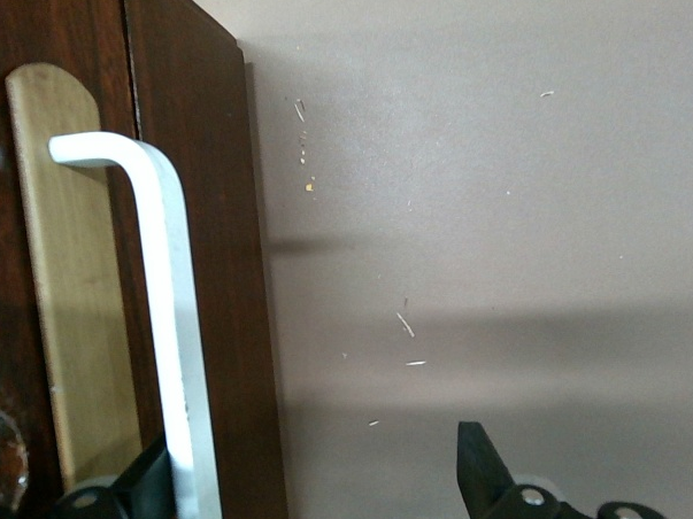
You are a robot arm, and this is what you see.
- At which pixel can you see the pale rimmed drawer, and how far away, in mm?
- I don't see the pale rimmed drawer anywhere in the frame.
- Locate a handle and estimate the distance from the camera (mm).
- [169, 330], 124 mm
